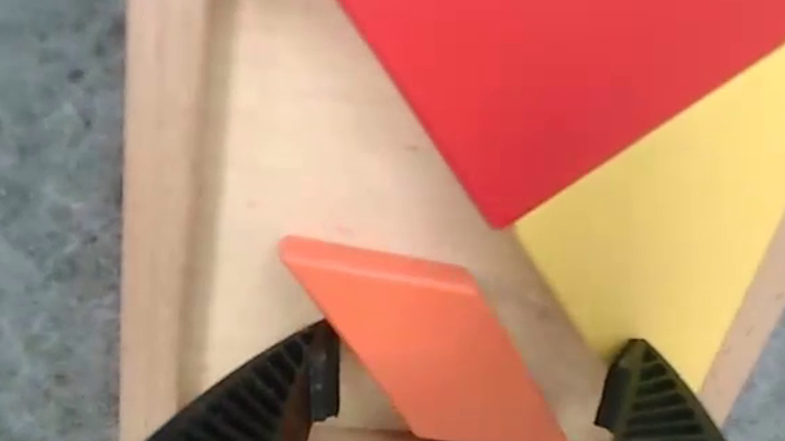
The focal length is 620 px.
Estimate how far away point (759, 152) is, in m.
0.11
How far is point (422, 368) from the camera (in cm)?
11.7
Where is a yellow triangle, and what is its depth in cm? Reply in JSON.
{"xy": [657, 215], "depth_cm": 11.0}
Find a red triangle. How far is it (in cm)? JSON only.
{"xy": [547, 35], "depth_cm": 9.7}
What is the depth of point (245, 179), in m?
0.10
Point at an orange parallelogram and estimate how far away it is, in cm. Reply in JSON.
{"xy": [430, 345], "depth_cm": 11.5}
